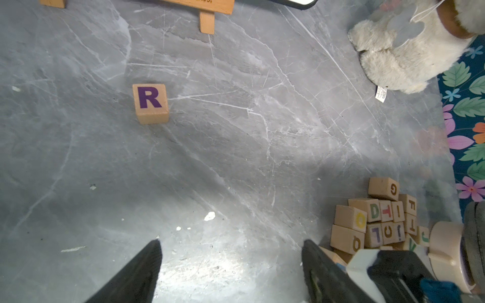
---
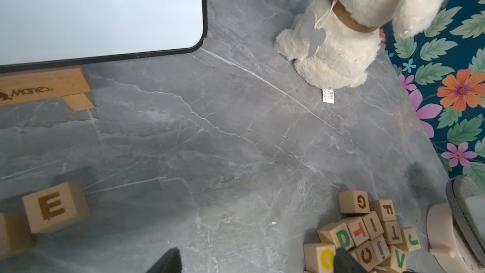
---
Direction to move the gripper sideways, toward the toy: right.
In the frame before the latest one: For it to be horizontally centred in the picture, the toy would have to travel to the right.
